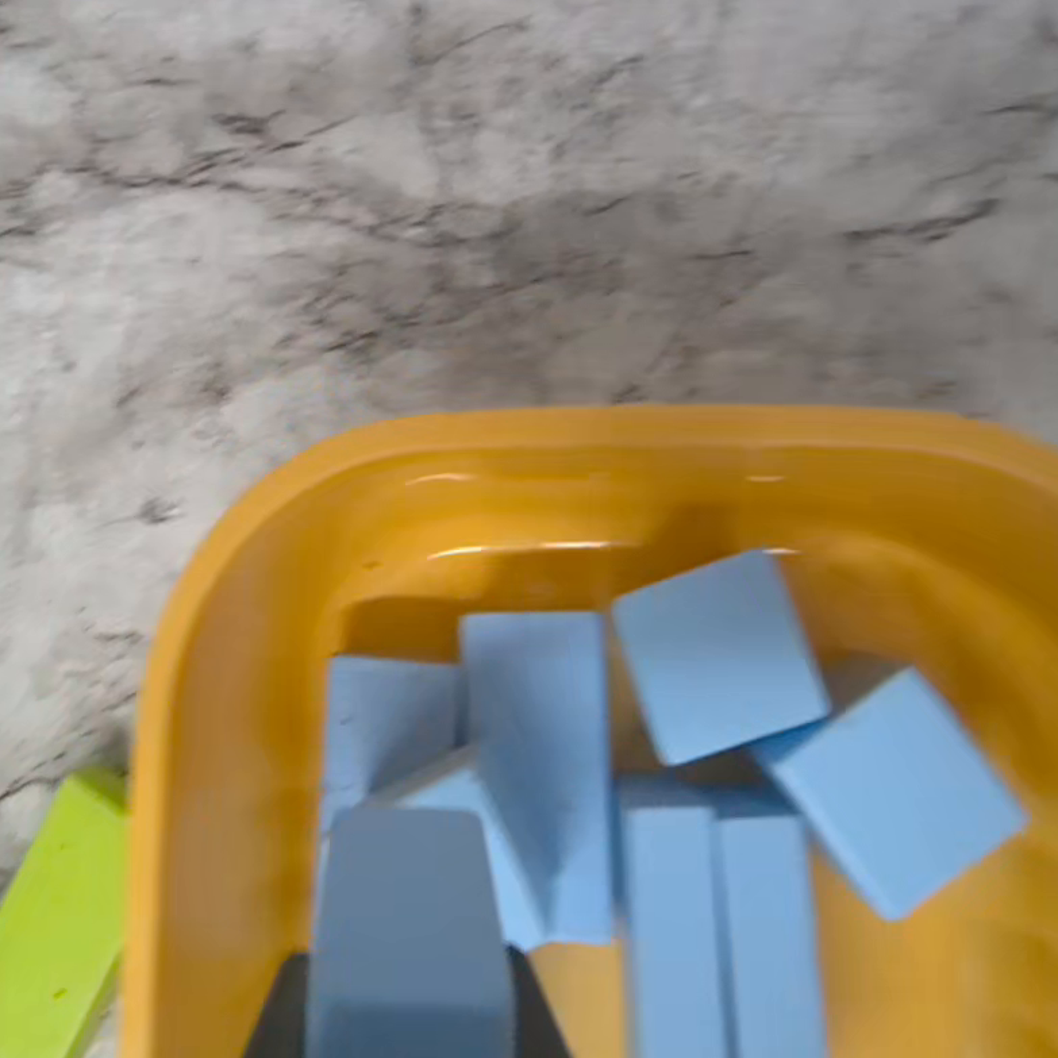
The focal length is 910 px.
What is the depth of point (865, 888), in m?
0.158
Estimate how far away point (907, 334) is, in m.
0.197
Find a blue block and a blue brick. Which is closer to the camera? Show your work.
Blue block: pixel (892, 784), depth ≈ 15.8 cm
Blue brick: pixel (533, 656), depth ≈ 18.7 cm
Depths: 15.8 < 18.7
Closer: blue block
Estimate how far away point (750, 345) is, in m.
0.203
